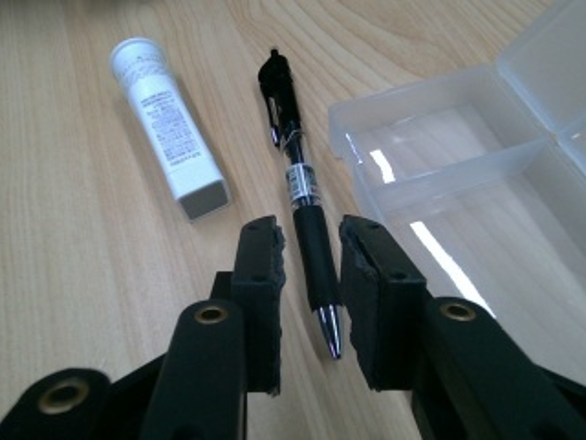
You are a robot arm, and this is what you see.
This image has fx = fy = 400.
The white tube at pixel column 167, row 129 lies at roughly 16 centimeters from the camera.
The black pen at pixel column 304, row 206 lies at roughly 14 centimeters from the camera.
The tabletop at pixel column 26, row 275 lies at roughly 15 centimeters from the camera.
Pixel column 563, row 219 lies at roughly 15 centimeters from the camera.
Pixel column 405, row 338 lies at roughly 7 centimeters from the camera.
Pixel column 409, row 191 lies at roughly 15 centimeters from the camera.
